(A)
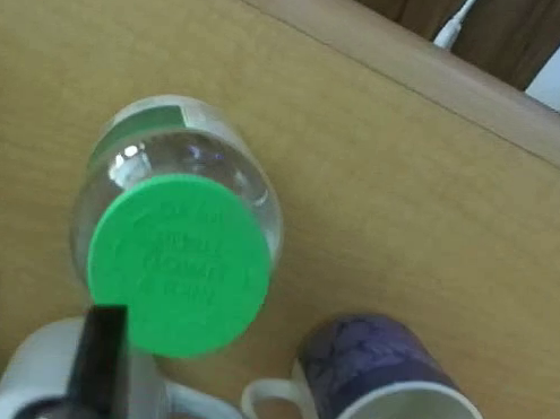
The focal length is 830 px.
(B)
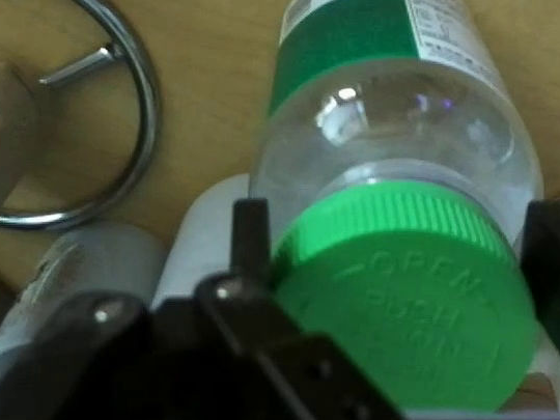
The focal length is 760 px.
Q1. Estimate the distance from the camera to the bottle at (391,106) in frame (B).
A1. About 18.6 cm.

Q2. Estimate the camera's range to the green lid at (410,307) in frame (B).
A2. I'd say 15.8 cm.

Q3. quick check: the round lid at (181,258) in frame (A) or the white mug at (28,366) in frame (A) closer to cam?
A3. The round lid sits closer.

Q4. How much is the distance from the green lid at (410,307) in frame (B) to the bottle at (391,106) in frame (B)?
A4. approx 5.3 cm

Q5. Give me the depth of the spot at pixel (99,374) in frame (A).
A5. Maybe 12.6 cm.

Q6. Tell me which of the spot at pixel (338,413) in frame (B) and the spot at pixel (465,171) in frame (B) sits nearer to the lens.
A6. Pretty sure it's the spot at pixel (338,413) in frame (B).

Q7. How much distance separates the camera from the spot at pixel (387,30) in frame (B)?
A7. It's about 21.1 cm away.

